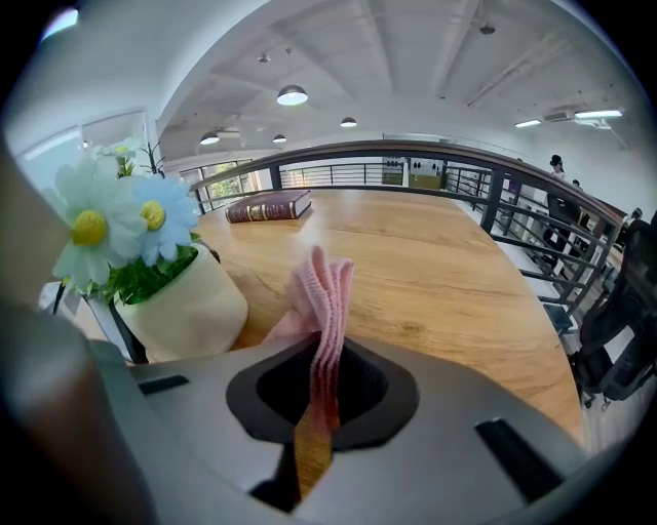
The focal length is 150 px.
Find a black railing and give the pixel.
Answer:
(494,173)

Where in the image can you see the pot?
(189, 307)

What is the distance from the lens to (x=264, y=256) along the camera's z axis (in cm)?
24.6

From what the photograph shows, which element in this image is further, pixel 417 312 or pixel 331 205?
pixel 331 205

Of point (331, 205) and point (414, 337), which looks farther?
point (331, 205)

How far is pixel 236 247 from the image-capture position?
28.1 centimetres

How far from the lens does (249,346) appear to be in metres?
0.130

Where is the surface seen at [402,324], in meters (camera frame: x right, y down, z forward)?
(0.066, 0.060, 0.129)

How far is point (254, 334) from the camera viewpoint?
0.134 m

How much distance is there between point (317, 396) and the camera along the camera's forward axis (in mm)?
86

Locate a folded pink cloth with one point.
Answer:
(326, 298)

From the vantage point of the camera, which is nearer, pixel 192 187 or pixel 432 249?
pixel 432 249

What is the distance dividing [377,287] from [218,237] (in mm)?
378

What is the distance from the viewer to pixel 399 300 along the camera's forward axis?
15.2 centimetres

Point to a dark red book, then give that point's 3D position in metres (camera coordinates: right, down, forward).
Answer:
(270, 208), at (-0.151, -0.127, 0.369)

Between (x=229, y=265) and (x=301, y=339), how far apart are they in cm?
20.9

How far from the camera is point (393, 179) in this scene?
4833 mm

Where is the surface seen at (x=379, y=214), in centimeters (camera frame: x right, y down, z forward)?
(12.4, -11.2, 37.6)

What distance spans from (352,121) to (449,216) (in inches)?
205.39

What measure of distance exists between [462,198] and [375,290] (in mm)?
779

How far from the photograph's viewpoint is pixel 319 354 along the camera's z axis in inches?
3.45
